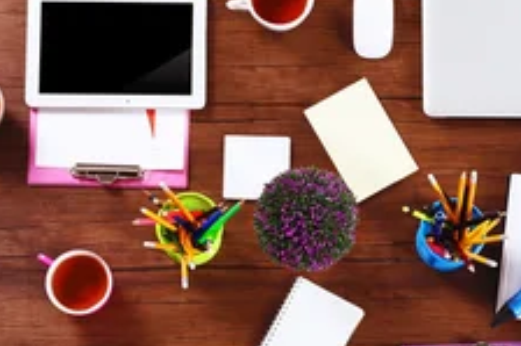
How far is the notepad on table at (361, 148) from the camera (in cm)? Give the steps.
Opposite edges: (332, 94), (388, 187)
Physical size ≈ 16.0 cm
Apparent size = √((388 - 332)² + (187 - 94)²) = 109 px
Focal length ≈ 990 px
Distance from the camera = focal length · physical size / apparent size = 990 · 16.0 / 109 = 145.3 cm
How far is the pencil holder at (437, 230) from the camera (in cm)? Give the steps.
Opposite edges: (421, 209), (449, 273)
Physical size ≈ 9.8 cm
Apparent size = √((449 - 421)² + (273 - 209)²) = 70 px
Distance from the camera = focal length · physical size / apparent size = 990 · 9.8 / 70 = 138.6 cm
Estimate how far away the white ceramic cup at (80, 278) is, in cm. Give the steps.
Opposite edges: (43, 282), (114, 282)
Physical size ≈ 9.8 cm
Apparent size = 114 - 43 = 71 px
Distance from the camera = focal length · physical size / apparent size = 990 · 9.8 / 71 = 136.6 cm
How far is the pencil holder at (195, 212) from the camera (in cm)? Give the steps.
Opposite edges: (191, 191), (191, 267)
Physical size ≈ 10.8 cm
Apparent size = 267 - 191 = 76 px
Distance from the camera = focal length · physical size / apparent size = 990 · 10.8 / 76 = 140.7 cm
